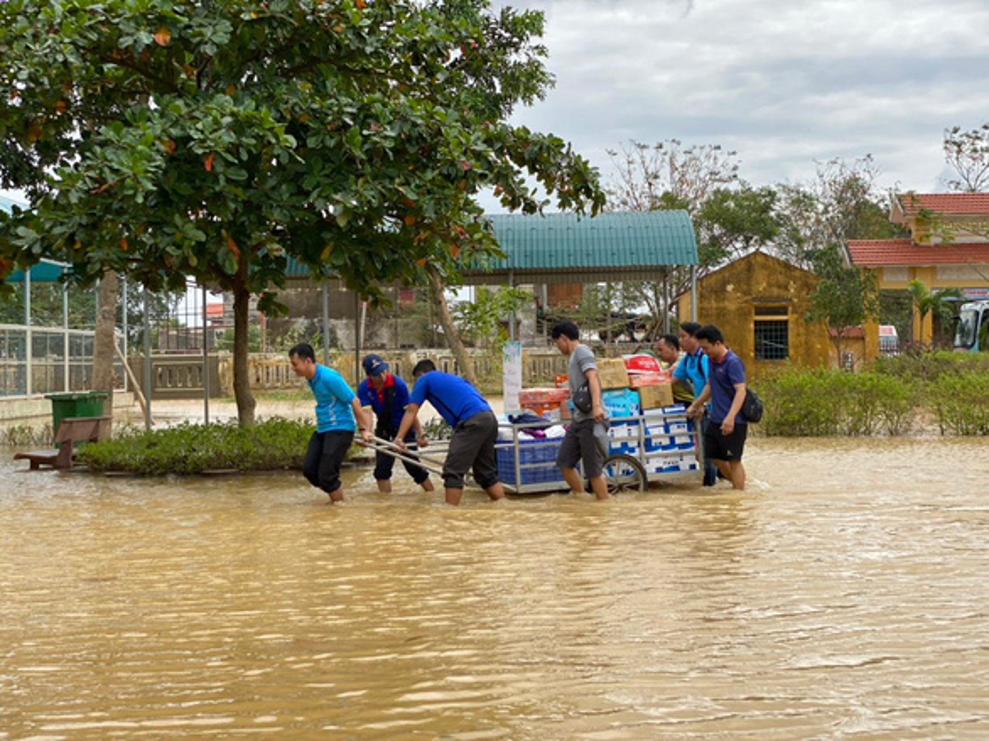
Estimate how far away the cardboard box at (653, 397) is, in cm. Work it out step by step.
Edges: (639, 399), (672, 394)
Actual span ~ 34.2 cm
Span in the image = sqrt((672 - 639)**2 + (399 - 394)**2) = 33 px
Focal length ~ 1270 px
Distance = focal length * actual span / span in the image = 1270 * 34.2 / 33 = 1316.2 cm
